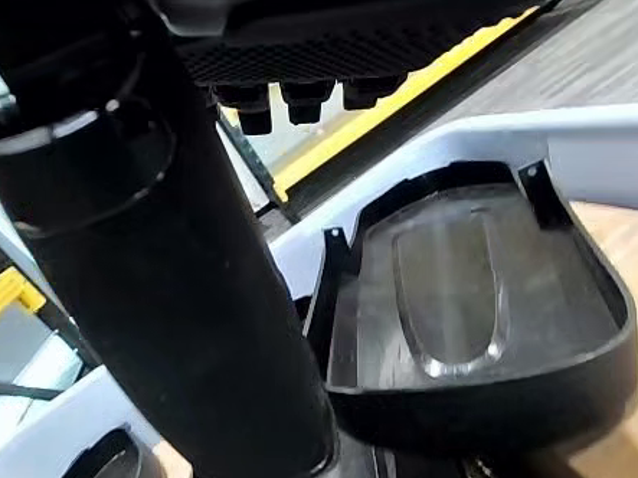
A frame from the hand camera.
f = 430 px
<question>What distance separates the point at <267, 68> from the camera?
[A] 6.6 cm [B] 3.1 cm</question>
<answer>[A]</answer>
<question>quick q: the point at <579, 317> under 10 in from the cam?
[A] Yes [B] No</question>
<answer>[A]</answer>
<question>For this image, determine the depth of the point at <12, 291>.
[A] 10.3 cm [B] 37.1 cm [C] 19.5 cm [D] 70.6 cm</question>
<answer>[D]</answer>
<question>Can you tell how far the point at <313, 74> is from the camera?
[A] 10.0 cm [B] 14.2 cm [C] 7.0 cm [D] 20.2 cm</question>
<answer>[C]</answer>
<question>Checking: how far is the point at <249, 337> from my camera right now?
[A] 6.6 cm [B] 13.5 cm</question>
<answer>[A]</answer>
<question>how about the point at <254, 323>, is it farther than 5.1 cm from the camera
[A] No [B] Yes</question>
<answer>[B]</answer>
